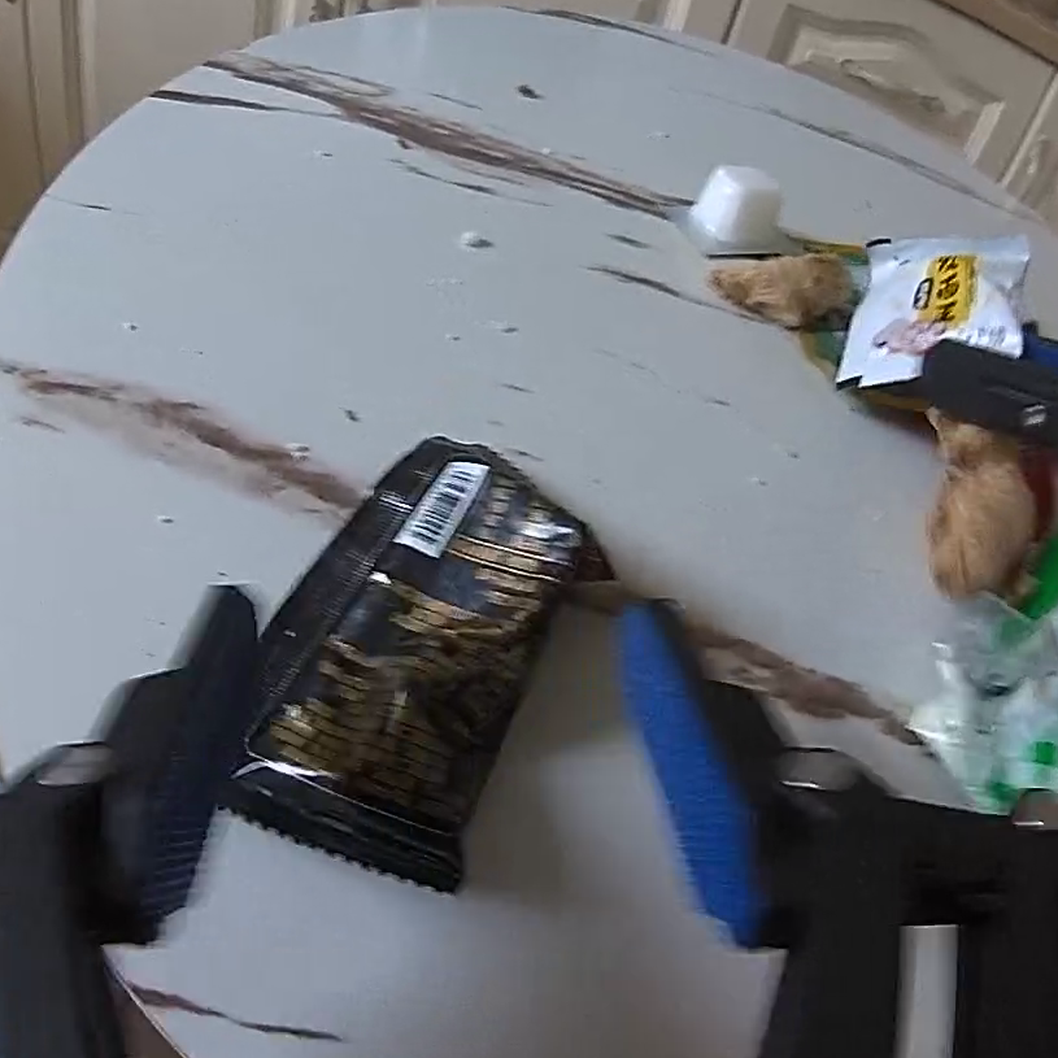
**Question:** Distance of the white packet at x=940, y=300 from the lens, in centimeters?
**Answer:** Somewhere near 21cm.

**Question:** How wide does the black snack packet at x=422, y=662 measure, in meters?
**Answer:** Just about 0.05m.

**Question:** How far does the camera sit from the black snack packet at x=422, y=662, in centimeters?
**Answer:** Close to 14cm.

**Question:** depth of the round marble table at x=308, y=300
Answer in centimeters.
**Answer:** The depth is 22cm.

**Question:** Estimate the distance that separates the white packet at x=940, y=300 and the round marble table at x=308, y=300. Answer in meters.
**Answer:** Roughly 0.18m in a straight line.

